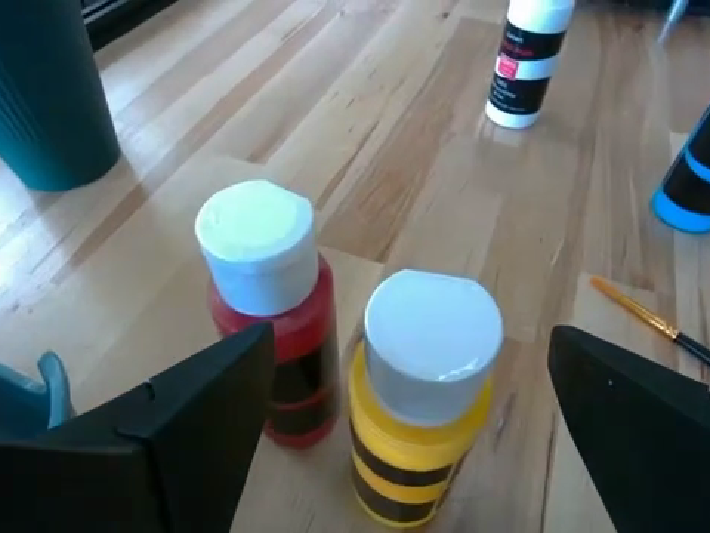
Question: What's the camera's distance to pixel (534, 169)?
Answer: 277 mm

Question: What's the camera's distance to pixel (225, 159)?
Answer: 284 mm

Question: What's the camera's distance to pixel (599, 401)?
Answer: 84 mm

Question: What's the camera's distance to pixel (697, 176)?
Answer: 224 mm

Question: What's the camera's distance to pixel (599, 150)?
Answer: 290 mm

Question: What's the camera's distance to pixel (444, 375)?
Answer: 84 mm

